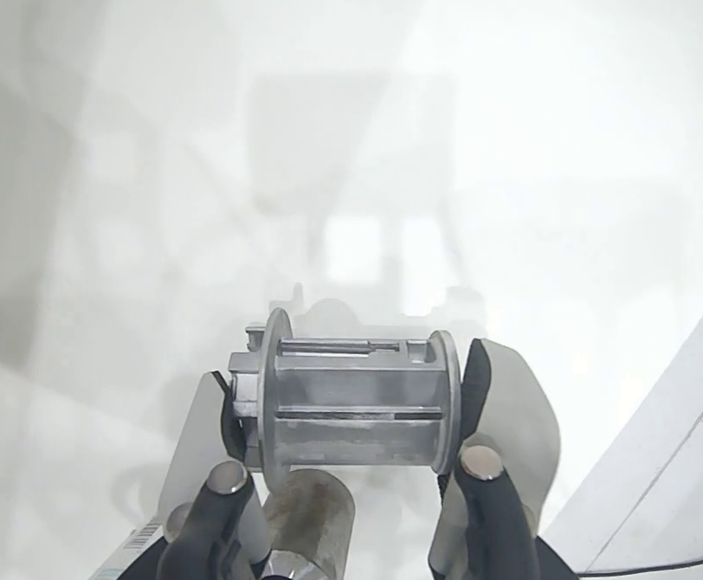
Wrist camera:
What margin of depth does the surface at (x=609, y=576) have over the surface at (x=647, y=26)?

~59.4cm

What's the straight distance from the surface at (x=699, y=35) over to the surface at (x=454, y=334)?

~12.2cm

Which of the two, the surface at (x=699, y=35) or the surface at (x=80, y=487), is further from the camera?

The surface at (x=80, y=487)

